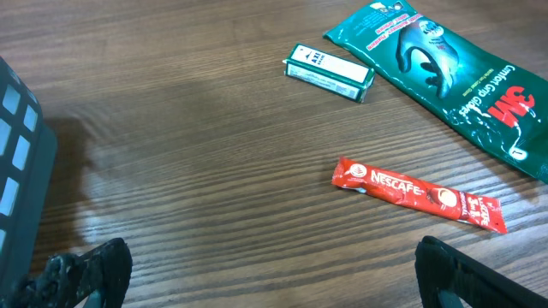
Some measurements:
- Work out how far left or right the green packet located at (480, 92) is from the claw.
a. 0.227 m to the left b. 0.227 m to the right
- b. 0.227 m to the right
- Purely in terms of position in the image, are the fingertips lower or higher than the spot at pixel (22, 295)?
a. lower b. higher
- b. higher
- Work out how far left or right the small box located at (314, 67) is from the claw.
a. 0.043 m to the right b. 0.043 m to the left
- a. 0.043 m to the right
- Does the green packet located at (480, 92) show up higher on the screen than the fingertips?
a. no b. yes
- b. yes
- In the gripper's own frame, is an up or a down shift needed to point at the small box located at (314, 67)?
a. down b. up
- b. up
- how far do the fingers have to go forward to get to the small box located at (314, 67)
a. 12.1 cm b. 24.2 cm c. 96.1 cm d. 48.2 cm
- b. 24.2 cm
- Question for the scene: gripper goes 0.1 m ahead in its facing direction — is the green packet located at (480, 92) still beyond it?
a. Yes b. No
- a. Yes
